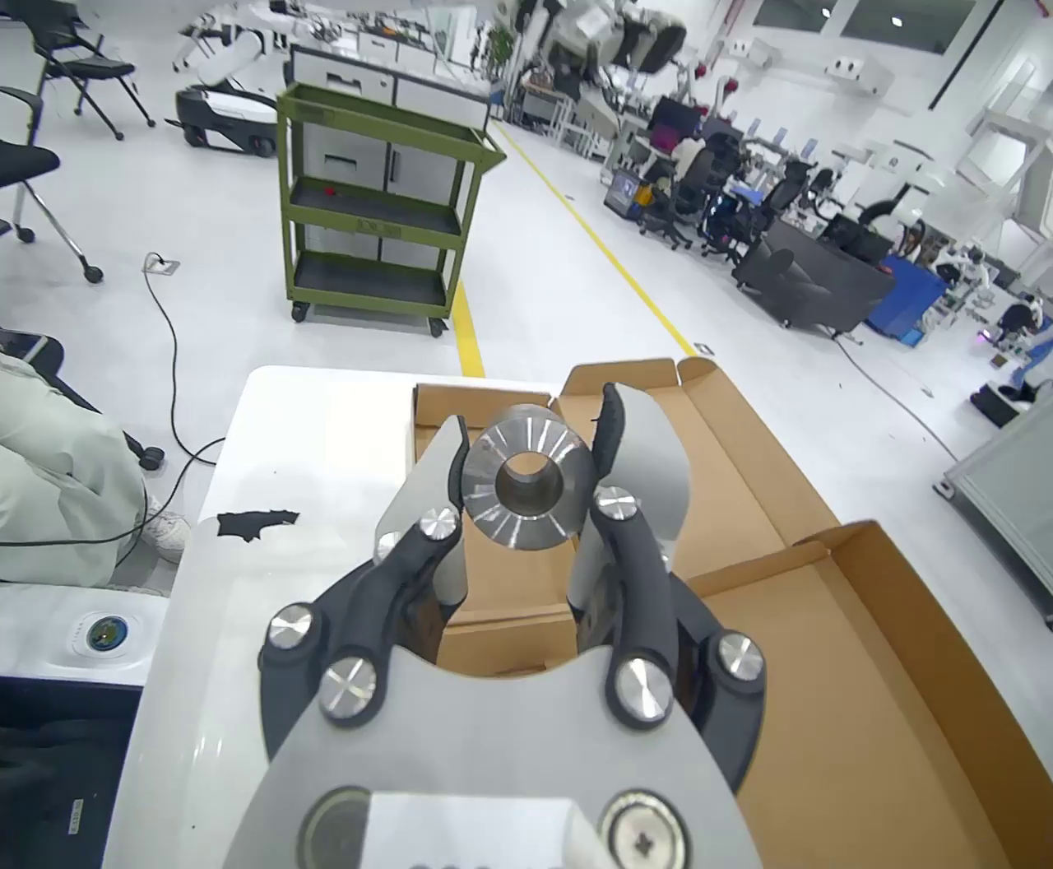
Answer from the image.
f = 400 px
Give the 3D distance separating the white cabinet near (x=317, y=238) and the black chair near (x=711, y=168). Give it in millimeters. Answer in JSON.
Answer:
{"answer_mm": 3288}
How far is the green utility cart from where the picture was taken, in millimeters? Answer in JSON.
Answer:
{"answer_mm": 1689}
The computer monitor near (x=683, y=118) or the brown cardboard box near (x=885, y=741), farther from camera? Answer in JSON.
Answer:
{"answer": "computer monitor"}
